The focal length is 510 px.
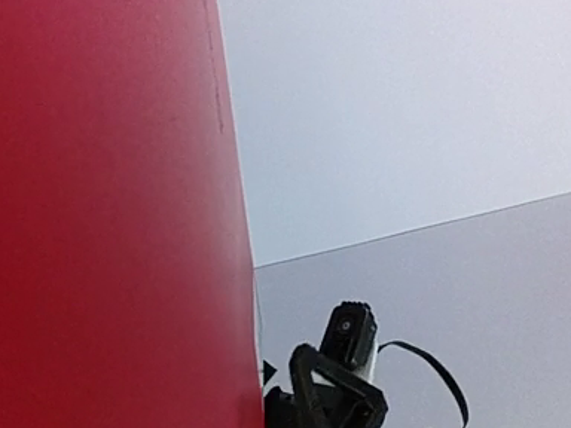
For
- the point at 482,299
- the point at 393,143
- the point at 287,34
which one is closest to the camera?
the point at 287,34

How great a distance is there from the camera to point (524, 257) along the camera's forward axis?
83.6cm

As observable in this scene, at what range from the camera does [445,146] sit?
0.697 meters

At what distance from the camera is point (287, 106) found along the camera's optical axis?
0.583 metres

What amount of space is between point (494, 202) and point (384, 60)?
0.446 m

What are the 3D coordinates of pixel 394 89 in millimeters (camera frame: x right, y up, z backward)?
(130, 148, -582)

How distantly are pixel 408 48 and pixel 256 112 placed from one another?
188 mm

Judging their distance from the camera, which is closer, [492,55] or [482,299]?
[492,55]

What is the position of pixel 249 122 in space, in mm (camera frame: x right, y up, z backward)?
(-43, 109, -596)

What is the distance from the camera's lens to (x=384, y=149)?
684 mm

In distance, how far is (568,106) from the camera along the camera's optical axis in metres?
0.644

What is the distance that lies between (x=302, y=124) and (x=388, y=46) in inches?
5.89

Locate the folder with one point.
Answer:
[9, 268]

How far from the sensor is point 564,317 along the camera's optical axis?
30.26 inches

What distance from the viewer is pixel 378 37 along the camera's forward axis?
50.7cm

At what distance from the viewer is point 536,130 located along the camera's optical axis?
68.6 centimetres

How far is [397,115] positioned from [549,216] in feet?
1.440

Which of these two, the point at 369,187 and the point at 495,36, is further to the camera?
the point at 369,187
